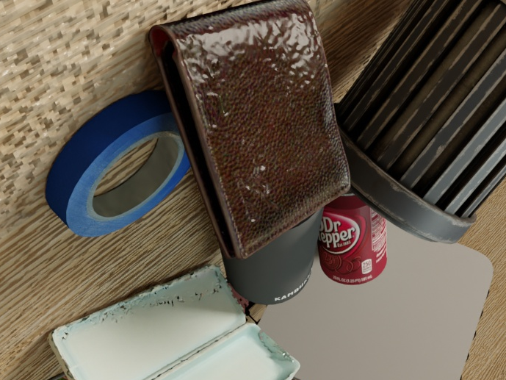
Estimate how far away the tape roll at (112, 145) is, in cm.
36.7
